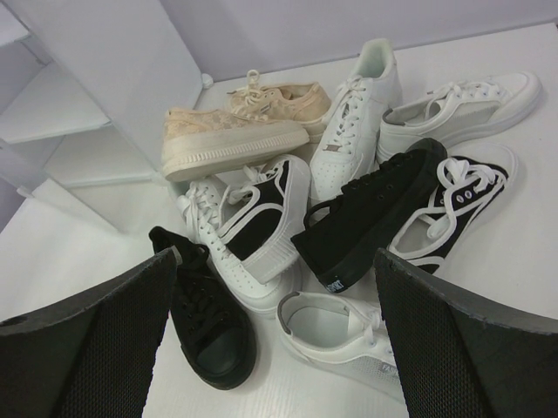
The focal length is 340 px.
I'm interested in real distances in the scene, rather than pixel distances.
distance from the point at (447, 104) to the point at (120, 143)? Just about 687 millimeters.
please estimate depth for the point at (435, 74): 595 millimeters from the camera.
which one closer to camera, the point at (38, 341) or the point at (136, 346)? The point at (38, 341) sits closer.
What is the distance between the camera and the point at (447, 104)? Approximately 440 millimeters.
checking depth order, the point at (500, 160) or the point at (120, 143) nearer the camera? The point at (500, 160), by the look of it.
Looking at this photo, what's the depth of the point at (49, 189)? The depth is 806 millimeters.
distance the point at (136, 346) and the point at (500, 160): Just about 456 millimeters.
